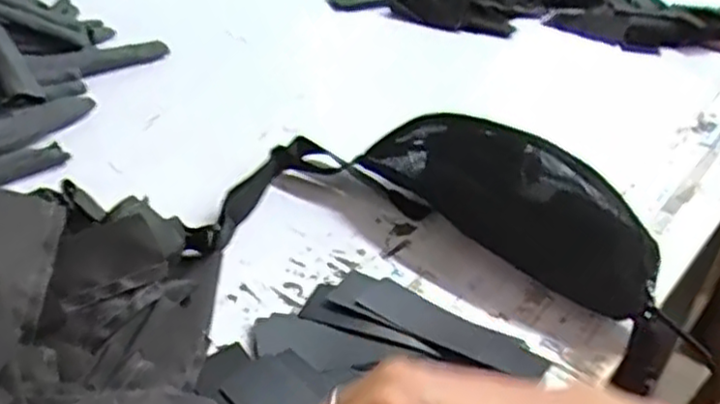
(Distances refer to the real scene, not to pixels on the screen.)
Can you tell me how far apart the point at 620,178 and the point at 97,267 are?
0.685m

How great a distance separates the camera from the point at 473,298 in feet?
2.024

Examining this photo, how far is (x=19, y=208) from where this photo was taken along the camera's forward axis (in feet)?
1.598

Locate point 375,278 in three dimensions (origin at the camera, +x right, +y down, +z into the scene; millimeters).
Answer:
(12, 63, 613)

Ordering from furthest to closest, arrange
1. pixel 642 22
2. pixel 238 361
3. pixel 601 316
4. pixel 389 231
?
pixel 642 22
pixel 389 231
pixel 601 316
pixel 238 361

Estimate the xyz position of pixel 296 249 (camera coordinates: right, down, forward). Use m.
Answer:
(-0.055, 0.042, 0.648)

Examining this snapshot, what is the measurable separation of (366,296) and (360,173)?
0.169 meters

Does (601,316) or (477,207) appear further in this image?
(477,207)

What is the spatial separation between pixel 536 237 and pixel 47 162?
45.7 cm

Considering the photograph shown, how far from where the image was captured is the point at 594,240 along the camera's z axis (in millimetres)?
585

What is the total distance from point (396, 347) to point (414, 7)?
664 millimetres

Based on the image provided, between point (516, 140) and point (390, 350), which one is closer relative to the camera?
point (390, 350)

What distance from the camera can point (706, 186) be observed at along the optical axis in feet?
2.576

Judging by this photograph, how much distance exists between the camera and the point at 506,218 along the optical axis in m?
0.661

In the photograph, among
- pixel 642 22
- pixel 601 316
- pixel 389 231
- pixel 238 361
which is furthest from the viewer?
pixel 642 22

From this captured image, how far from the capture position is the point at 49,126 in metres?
0.739

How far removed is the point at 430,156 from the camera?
709mm

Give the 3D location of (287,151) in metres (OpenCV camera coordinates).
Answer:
(-0.070, -0.050, 0.728)

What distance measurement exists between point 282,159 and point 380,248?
0.148m

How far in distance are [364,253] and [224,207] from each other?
12.9cm

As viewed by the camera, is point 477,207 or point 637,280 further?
point 477,207

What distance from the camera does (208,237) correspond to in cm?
61.7

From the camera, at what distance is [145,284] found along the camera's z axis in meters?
0.499
